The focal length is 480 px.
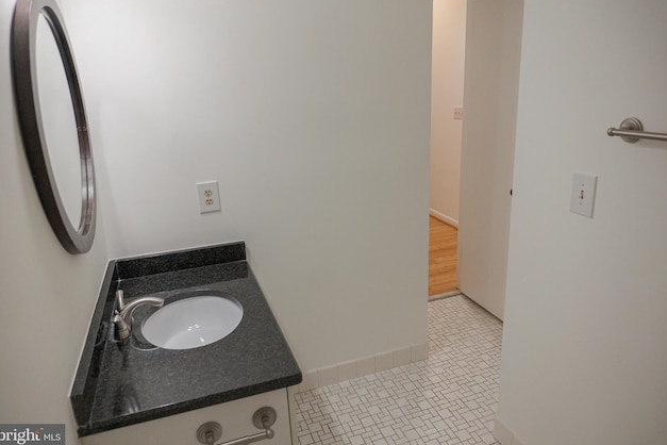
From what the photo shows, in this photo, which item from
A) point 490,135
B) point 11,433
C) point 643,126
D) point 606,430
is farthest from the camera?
point 490,135

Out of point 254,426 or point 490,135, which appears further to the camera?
point 490,135

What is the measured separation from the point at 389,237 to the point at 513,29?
132 centimetres

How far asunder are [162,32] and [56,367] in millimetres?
1295

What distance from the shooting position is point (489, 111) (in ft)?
9.29

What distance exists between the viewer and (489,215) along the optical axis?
9.69 feet

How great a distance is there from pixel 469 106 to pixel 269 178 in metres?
1.58

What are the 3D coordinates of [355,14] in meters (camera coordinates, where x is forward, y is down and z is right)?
(2.05, -0.90, 0.10)

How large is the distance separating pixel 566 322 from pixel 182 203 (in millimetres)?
1499

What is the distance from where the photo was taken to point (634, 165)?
1.28m

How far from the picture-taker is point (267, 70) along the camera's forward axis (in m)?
1.97

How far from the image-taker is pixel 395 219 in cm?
238

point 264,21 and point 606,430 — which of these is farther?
point 264,21

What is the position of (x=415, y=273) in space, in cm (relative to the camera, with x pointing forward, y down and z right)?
(251, 27, 43)

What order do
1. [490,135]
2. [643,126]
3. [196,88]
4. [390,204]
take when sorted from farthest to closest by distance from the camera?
[490,135] > [390,204] > [196,88] > [643,126]

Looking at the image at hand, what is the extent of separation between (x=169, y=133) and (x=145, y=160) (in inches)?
5.6

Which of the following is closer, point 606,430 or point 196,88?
point 606,430

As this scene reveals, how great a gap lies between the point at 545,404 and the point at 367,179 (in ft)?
3.88

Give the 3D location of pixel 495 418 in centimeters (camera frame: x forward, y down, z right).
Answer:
(209, 86, 71)

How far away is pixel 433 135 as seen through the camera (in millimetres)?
5012

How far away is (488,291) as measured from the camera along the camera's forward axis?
10.1 ft

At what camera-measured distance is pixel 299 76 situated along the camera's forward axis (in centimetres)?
203

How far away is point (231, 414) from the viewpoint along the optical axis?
1216mm
